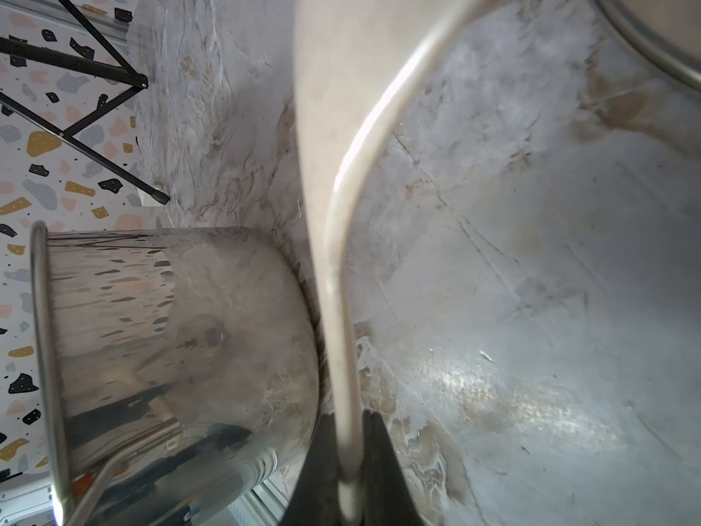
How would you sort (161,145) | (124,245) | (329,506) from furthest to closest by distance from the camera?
(161,145) → (124,245) → (329,506)

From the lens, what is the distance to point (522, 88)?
0.132 metres

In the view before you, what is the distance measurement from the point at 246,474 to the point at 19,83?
0.844m

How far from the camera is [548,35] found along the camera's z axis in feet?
0.405

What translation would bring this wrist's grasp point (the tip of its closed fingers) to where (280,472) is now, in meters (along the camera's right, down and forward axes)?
(-0.082, 0.177, 0.248)

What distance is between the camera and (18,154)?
1.962ft

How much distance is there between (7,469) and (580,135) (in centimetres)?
104.0

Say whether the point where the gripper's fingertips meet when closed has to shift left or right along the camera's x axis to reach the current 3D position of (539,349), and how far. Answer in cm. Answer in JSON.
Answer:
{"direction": "right", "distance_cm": 8.9}

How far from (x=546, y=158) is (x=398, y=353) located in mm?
136

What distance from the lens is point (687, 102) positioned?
0.324 ft

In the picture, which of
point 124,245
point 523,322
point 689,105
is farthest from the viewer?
point 124,245

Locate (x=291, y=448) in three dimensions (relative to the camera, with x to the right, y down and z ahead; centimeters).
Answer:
(-5.0, 14.4, 24.7)

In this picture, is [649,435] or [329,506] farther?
[649,435]

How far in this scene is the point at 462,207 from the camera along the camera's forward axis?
0.158 m

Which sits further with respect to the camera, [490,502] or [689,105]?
[490,502]

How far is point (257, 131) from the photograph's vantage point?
11.81 inches

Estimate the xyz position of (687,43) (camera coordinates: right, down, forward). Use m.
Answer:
(0.111, -0.067, 0.096)

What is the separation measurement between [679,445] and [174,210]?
0.629 m

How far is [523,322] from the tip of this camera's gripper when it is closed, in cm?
9.9

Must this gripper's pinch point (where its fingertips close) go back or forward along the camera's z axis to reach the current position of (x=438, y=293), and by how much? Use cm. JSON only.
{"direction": "forward", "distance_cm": 7.9}

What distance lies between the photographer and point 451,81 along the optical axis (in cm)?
15.5

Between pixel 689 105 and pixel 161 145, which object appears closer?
pixel 689 105

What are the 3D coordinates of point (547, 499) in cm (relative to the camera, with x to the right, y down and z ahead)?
(9.7, 10.8, 14.4)

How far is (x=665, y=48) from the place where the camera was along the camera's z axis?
0.099 meters

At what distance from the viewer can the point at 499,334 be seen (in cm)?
15.2

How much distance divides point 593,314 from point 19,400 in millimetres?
966

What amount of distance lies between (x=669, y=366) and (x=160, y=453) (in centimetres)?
24.1
